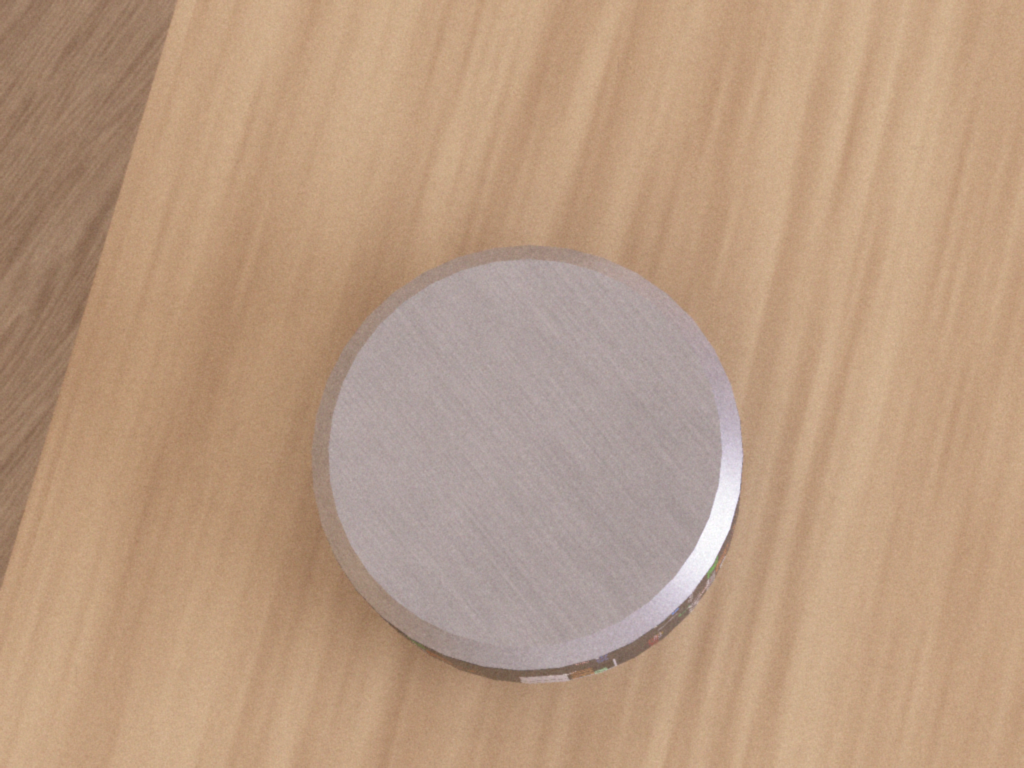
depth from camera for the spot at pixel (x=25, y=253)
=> Looks like 2091 mm.
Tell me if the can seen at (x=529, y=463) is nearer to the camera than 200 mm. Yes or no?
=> No
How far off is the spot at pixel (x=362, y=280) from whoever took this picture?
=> 520 mm from the camera.
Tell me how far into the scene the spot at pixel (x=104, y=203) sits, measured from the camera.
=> Looks like 2095 mm.
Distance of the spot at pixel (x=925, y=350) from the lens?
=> Around 507 mm.
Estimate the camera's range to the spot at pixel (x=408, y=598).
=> That's 469 mm.
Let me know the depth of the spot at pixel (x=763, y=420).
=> 507 mm or so.
